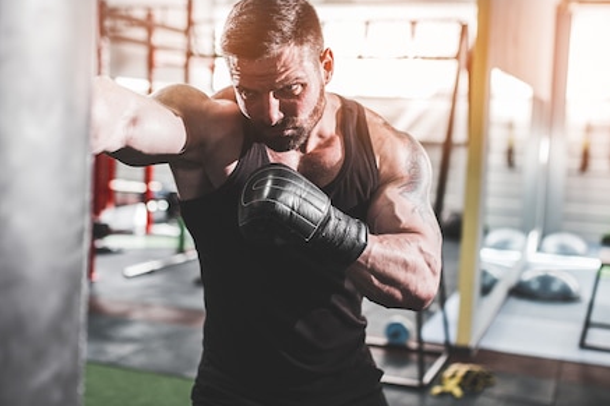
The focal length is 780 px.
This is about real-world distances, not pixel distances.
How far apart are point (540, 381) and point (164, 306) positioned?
2.85 meters

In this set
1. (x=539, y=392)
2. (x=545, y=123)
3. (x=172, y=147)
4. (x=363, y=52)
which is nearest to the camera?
(x=172, y=147)

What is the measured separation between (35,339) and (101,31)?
234 inches

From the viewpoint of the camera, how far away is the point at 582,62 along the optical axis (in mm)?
9765

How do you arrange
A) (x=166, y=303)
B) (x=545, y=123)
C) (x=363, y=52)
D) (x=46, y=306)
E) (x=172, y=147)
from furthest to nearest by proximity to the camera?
(x=545, y=123), (x=166, y=303), (x=363, y=52), (x=172, y=147), (x=46, y=306)

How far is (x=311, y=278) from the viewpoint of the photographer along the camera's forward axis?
5.95ft

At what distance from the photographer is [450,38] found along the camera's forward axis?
34.5 feet

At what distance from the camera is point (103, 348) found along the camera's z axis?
4854 millimetres

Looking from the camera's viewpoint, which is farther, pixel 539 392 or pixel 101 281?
pixel 101 281

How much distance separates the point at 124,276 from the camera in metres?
6.97

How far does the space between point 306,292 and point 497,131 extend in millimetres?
8166

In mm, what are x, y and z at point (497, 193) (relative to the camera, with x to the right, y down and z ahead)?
(2373, -121, 9724)

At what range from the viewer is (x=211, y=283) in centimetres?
184

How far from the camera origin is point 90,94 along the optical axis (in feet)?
1.75

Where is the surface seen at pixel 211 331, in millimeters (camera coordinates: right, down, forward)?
(-226, 310, 1884)

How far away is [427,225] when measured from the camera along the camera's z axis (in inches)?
70.6

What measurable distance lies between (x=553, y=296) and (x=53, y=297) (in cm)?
681

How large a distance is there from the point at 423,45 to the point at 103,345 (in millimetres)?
6758

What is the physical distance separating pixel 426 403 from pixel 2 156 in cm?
389

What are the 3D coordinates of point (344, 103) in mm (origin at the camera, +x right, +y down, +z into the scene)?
(99, -253, 1998)

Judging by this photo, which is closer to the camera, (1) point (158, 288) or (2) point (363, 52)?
(2) point (363, 52)

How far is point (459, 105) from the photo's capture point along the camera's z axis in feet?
35.4
